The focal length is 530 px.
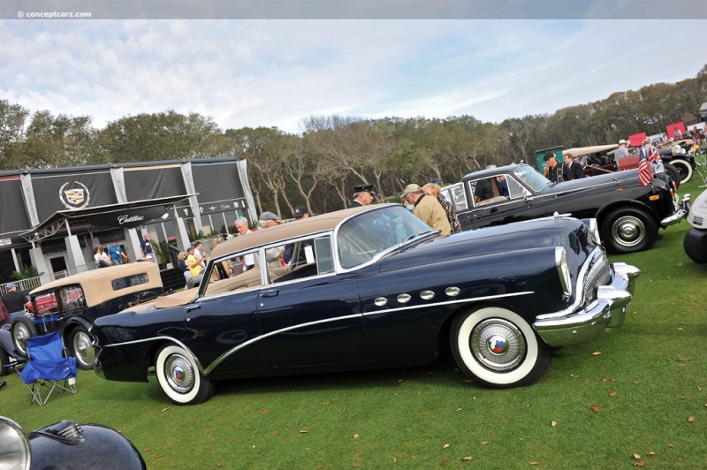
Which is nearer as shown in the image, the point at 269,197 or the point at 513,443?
the point at 513,443

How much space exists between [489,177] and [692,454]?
7.09 metres

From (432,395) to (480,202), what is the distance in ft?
19.1

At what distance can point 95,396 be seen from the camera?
739 cm

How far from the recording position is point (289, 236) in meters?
5.18

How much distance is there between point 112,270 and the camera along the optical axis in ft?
34.4

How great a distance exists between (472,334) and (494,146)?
7653 cm

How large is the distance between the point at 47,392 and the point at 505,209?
26.9ft

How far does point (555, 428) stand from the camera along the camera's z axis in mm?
3500

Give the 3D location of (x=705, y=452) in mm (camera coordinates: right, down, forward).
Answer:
(1920, 1187, 2863)

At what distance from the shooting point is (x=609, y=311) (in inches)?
159

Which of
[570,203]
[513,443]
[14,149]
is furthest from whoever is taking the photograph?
[14,149]

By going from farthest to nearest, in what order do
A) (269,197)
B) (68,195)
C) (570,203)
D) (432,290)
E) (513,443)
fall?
(269,197) > (68,195) > (570,203) > (432,290) > (513,443)

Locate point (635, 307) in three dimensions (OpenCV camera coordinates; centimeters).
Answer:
(312, 80, 580)

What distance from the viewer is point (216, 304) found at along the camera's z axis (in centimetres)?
542

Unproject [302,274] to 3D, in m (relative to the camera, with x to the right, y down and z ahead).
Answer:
(-0.49, 0.38, 5.05)

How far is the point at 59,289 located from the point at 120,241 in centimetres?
2445

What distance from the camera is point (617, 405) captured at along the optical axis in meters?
3.62

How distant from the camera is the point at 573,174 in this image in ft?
44.0

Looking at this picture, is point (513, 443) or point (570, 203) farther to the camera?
point (570, 203)

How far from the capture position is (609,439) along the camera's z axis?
10.5 feet

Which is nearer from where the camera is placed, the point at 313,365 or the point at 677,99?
the point at 313,365

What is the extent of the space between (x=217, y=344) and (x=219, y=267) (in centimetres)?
82
